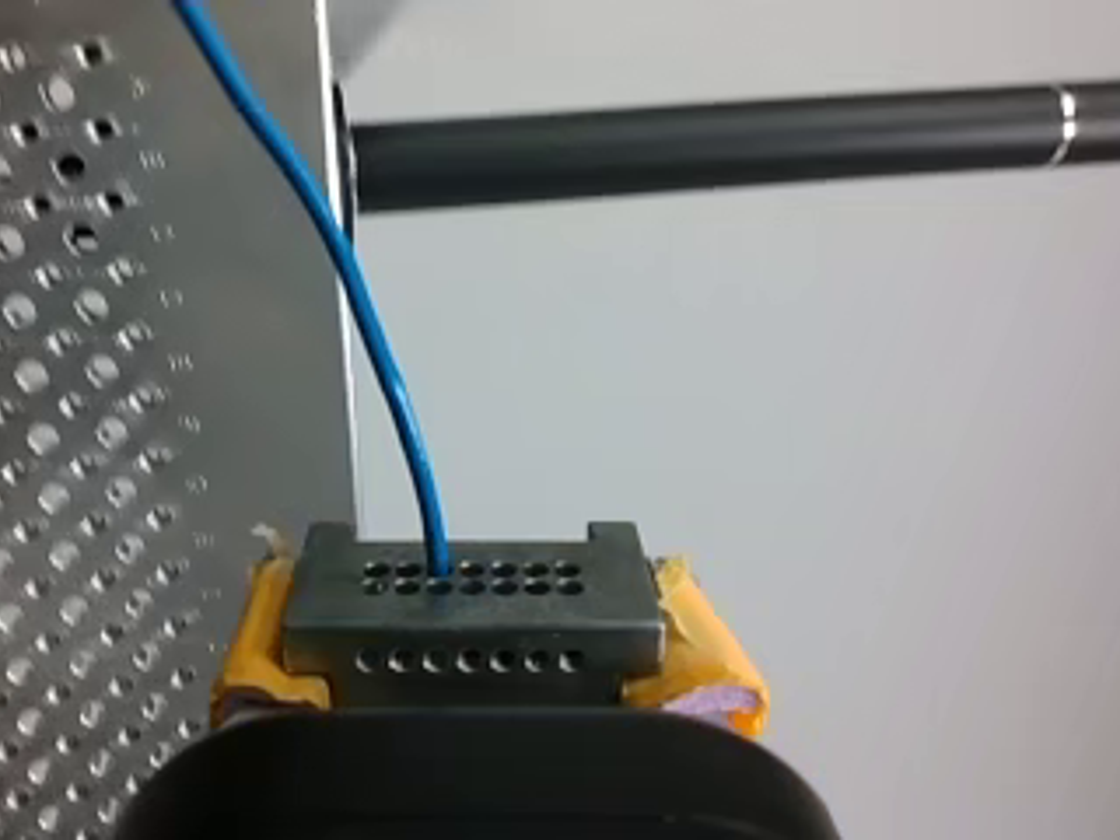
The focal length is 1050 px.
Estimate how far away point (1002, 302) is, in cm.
56.9
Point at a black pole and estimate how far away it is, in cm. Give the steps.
Pixel: (614, 152)
Edge pixels: (771, 104), (776, 180)
Span in pixels = sqrt((776 - 771)^2 + (180 - 104)^2) = 76 px
Physical span: about 2.5 cm
Depth = focal length * physical span / span in pixels = 1050 * 2.5 / 76 = 34.5 cm
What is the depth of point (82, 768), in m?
0.36
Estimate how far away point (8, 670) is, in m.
0.35
